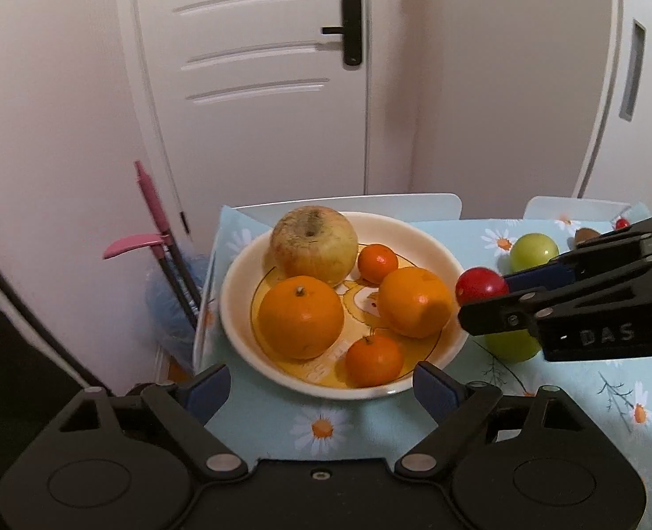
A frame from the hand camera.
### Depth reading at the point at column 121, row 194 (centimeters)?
88.0 cm

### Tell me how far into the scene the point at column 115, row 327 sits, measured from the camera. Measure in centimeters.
78.5 cm

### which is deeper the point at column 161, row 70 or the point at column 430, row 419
the point at column 161, row 70

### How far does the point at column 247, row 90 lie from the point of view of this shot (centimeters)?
99.6 cm

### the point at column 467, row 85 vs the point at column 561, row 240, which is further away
the point at column 467, row 85

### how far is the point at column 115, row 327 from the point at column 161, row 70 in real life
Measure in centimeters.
85.0 cm

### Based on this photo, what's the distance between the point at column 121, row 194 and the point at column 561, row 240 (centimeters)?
110.0 cm

